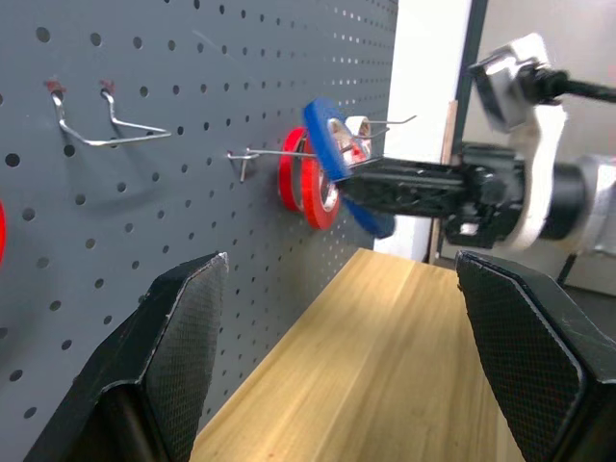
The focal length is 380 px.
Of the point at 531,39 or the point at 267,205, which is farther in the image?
the point at 267,205

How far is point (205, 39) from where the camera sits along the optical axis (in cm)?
25.2

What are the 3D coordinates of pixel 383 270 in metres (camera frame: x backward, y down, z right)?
(-0.589, 0.060, 0.116)

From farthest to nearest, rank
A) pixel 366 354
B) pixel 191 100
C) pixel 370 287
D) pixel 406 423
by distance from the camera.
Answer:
pixel 370 287
pixel 366 354
pixel 406 423
pixel 191 100

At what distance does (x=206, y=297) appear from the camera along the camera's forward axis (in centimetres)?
8.8

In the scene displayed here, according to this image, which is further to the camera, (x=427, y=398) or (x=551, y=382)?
(x=427, y=398)

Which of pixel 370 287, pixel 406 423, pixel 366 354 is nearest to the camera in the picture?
pixel 406 423

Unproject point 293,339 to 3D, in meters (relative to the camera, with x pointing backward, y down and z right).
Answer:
(-0.428, 0.120, -0.017)

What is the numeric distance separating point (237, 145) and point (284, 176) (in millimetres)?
68

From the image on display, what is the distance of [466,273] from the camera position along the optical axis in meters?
0.101

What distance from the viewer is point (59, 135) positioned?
0.180 meters

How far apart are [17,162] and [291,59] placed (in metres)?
0.252

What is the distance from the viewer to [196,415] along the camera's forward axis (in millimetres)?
79

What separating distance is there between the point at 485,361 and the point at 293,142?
0.996ft

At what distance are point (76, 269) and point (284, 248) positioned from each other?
255 millimetres

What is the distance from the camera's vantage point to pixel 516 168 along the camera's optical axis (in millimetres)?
237

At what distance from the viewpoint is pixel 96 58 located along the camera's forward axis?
18.9 cm

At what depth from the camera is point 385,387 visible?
380 millimetres

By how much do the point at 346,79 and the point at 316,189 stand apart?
7.31 inches

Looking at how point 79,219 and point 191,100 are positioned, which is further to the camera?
point 191,100

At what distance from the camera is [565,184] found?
24.0cm

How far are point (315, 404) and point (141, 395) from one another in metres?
0.328

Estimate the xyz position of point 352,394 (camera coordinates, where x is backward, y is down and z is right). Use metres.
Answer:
(-0.370, 0.158, 0.043)
